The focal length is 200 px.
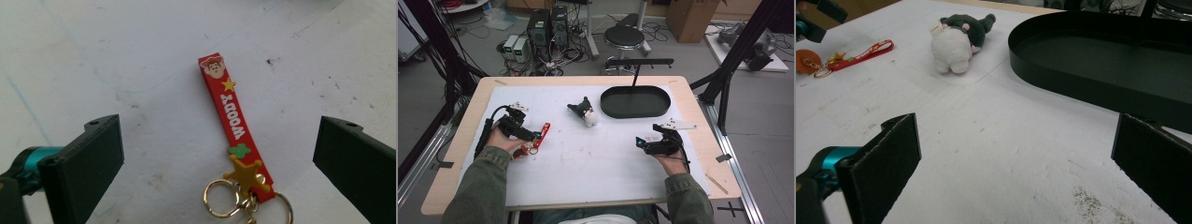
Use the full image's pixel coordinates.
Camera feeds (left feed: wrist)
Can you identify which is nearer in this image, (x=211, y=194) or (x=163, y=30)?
(x=211, y=194)

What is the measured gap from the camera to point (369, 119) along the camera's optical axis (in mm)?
159

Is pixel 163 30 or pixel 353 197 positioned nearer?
pixel 353 197

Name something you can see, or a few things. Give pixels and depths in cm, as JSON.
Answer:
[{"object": "red rubber keychain strap", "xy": [232, 116], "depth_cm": 14.4}]

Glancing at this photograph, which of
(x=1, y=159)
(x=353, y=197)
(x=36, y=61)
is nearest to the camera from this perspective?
(x=353, y=197)

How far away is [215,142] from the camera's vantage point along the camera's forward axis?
146mm

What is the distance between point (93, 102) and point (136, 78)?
0.121 ft

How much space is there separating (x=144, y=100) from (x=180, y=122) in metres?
0.03

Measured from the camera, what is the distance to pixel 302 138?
0.15 meters

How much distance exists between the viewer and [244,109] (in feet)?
0.51

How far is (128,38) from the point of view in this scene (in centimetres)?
17.0

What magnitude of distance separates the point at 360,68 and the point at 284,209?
138 millimetres

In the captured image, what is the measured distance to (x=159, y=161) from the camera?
0.14 meters

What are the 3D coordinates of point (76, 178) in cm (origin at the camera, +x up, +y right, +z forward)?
(-2.0, -3.6, 6.0)

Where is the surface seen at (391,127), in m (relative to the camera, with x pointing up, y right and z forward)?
(-0.012, 0.151, 0.157)

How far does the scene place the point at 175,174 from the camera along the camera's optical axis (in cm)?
13.7

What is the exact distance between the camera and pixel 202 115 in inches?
5.97

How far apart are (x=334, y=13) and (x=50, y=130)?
263 millimetres
